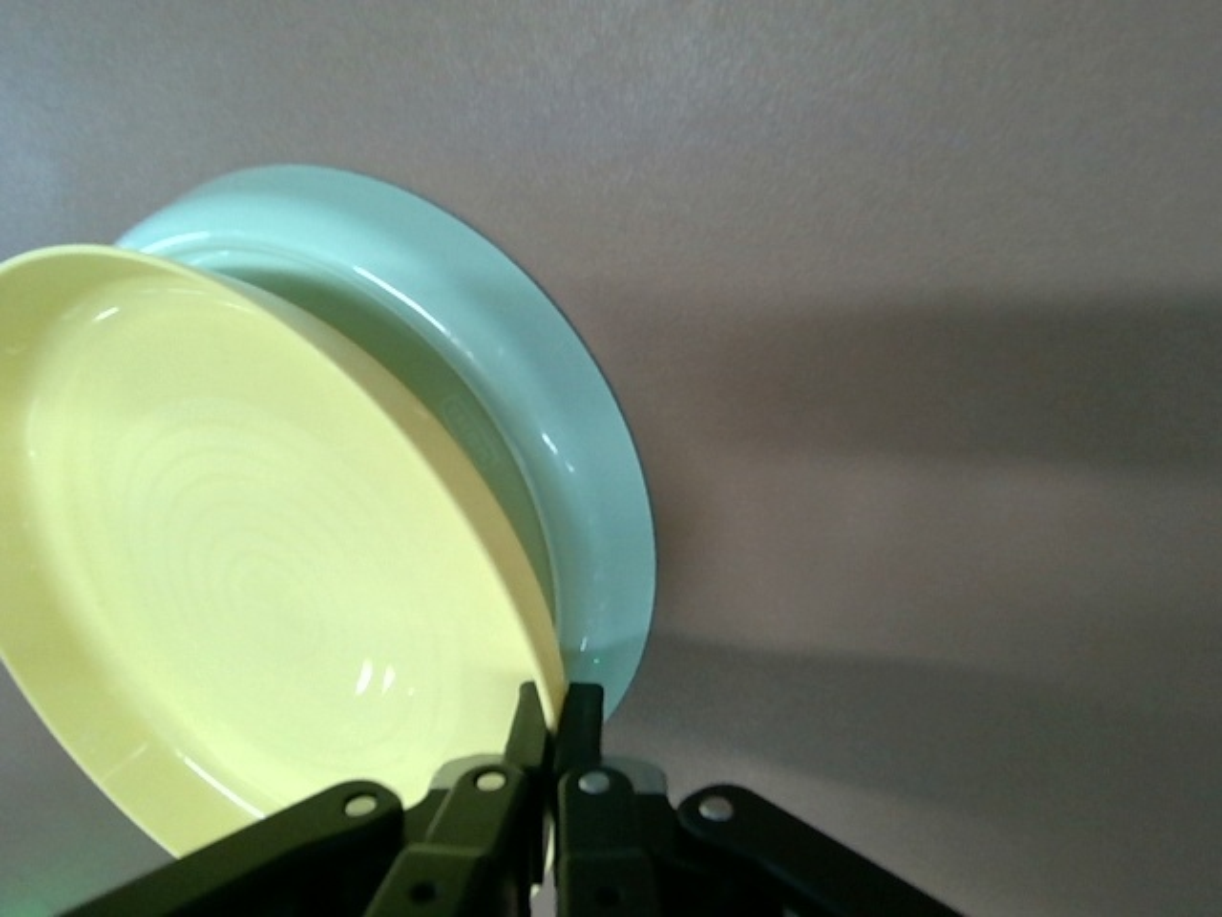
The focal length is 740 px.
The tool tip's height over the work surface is 28mm.
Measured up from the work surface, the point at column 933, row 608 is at 0mm.
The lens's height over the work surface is 151mm.
